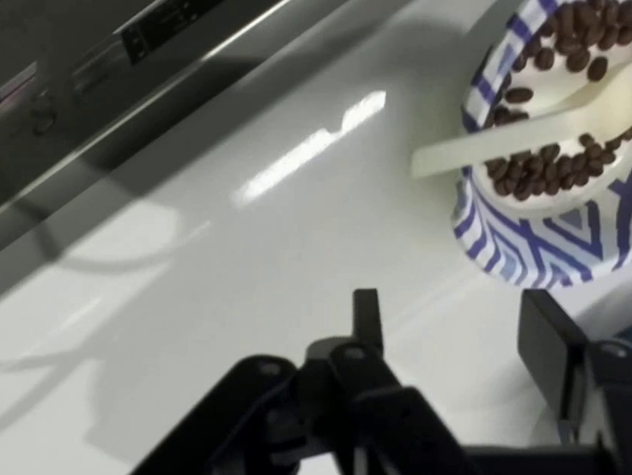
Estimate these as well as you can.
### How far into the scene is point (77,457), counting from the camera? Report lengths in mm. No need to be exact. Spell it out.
two hundred fifty-seven millimetres

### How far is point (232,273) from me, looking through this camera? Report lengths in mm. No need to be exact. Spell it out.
two hundred thirty-three millimetres

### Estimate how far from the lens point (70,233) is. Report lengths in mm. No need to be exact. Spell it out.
two hundred twelve millimetres

